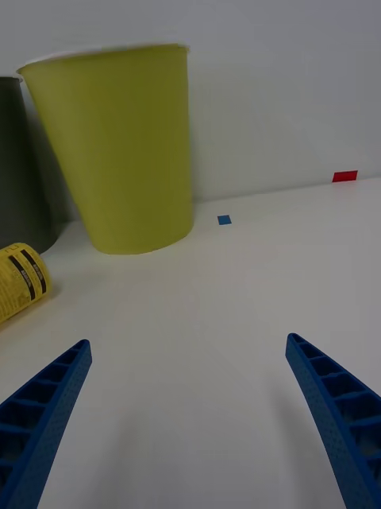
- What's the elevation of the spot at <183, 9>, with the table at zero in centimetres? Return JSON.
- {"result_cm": 28.7}
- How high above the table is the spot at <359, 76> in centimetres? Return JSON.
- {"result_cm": 17.0}
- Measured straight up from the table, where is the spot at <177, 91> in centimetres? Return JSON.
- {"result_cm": 18.4}
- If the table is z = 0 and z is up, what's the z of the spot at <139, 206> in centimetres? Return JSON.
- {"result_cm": 6.4}
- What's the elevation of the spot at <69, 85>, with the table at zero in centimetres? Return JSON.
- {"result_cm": 20.3}
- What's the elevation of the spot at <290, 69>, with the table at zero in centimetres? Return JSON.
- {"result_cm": 19.4}
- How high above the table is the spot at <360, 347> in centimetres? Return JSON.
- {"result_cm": 0.0}
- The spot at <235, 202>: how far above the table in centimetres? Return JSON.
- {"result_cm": 0.0}
